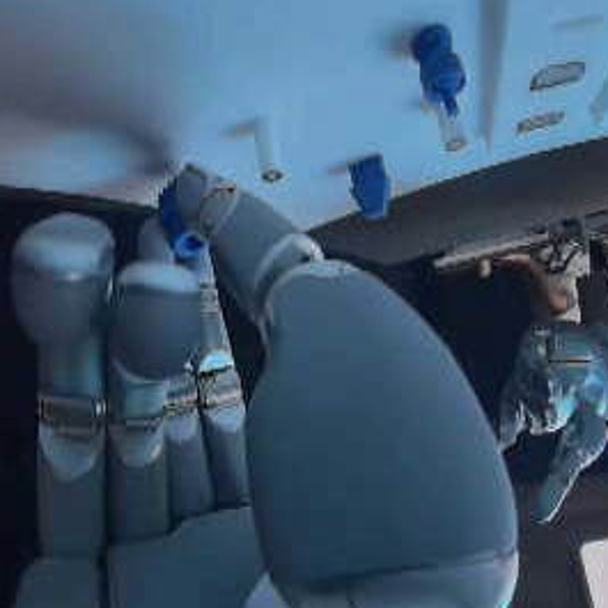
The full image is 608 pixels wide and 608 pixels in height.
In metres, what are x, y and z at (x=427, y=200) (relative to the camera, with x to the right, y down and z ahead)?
(0.106, -0.070, 0.249)

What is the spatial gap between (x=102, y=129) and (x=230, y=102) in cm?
4.4

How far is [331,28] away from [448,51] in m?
0.037

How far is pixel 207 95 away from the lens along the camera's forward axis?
0.287ft

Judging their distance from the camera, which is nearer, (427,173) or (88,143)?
(88,143)

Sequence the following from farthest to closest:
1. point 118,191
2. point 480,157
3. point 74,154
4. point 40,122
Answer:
1. point 480,157
2. point 118,191
3. point 74,154
4. point 40,122

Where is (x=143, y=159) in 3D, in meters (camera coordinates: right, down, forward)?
(-0.063, -0.048, 0.109)

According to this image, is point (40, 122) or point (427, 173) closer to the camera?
point (40, 122)

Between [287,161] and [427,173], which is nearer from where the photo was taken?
[287,161]

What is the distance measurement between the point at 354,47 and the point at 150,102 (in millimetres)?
64

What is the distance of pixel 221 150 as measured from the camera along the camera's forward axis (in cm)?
12.1

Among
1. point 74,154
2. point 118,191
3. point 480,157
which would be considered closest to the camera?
point 74,154

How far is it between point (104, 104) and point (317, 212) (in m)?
0.174

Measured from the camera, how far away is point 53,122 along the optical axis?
0.228 feet

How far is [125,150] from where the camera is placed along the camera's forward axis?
0.099m

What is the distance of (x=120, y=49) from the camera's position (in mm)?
59

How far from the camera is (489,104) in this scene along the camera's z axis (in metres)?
0.113

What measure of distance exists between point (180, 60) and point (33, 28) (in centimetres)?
3.9

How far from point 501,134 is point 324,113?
0.098 m

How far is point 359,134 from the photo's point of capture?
13.4 cm

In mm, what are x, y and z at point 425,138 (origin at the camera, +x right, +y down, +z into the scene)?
(64, -68, 146)

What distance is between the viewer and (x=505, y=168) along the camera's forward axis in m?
0.196

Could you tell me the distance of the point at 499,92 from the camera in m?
0.099
